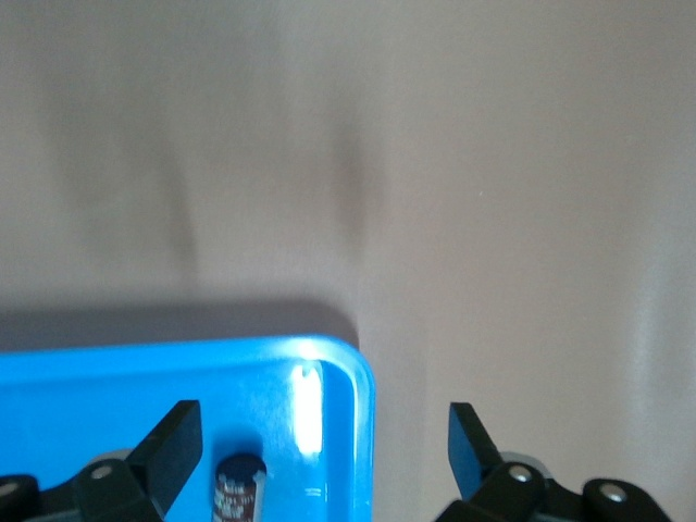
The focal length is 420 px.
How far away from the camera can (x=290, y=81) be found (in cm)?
21.6

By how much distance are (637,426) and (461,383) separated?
16.1 centimetres

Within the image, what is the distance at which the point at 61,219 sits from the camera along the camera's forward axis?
0.210 m

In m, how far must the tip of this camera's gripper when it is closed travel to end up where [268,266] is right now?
0.102

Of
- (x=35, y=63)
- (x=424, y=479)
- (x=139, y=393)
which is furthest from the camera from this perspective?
(x=424, y=479)

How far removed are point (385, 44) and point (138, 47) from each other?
122mm

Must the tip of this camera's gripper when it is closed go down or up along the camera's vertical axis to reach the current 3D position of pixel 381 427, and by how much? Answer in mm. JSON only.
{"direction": "down", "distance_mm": 45}

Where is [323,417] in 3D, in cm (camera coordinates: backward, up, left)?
(-26.4, -9.5, 1.8)

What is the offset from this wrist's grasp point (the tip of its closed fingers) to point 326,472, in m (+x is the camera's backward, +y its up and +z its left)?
(-0.109, -0.072, 0.006)

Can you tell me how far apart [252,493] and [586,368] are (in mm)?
240

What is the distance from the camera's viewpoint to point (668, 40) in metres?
0.253

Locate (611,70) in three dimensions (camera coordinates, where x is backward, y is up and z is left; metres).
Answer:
(-0.250, 0.117, -0.156)

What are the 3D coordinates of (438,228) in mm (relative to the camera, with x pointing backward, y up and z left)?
(-252, 22, -52)

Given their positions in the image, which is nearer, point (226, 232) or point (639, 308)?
point (226, 232)

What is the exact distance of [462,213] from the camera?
253 millimetres

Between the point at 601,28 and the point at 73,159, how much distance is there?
29.7 centimetres

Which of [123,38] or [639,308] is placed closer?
[123,38]

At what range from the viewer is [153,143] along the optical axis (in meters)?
0.210

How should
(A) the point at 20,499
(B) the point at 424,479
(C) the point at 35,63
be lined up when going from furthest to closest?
1. (B) the point at 424,479
2. (C) the point at 35,63
3. (A) the point at 20,499

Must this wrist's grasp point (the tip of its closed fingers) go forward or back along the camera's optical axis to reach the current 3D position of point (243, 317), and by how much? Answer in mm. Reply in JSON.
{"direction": "forward", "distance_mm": 77}

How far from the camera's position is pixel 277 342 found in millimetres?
216

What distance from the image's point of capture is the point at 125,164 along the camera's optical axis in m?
0.210

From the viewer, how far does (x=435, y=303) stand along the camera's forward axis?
0.264 meters

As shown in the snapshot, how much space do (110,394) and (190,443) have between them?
12.2 centimetres

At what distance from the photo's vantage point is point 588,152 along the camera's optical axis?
261mm

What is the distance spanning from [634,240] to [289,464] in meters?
0.273
